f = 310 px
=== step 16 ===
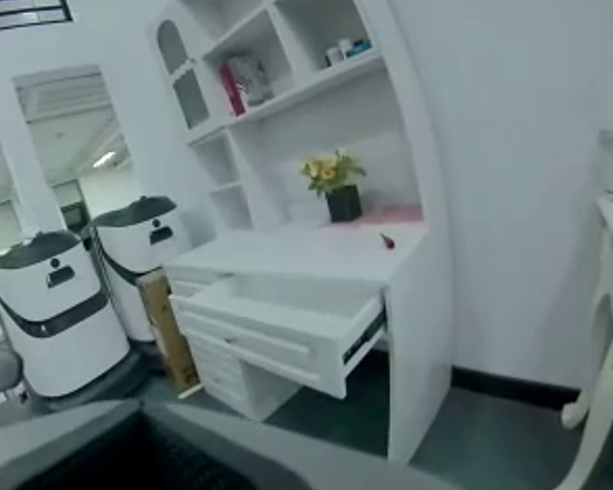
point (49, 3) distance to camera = 177 centimetres.
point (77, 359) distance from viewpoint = 128 centimetres.
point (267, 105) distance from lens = 119 centimetres.
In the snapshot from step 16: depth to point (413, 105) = 102 centimetres.
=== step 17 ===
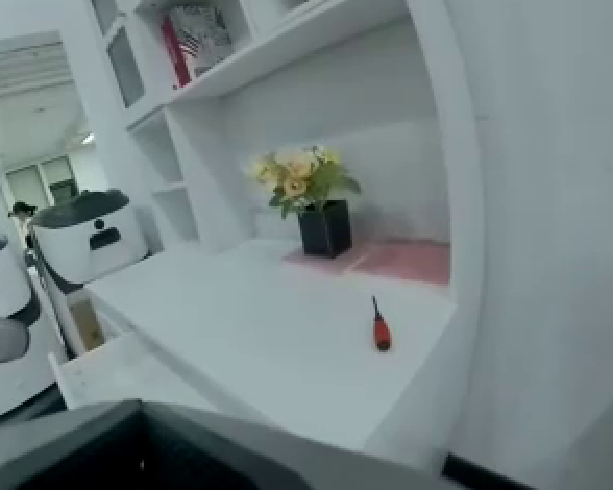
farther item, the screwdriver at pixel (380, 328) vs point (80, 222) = Point (80, 222).
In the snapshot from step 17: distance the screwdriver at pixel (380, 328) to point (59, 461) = 50 centimetres.
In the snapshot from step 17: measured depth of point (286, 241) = 104 centimetres.
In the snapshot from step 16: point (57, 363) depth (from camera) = 119 centimetres.
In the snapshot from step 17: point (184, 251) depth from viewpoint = 112 centimetres.
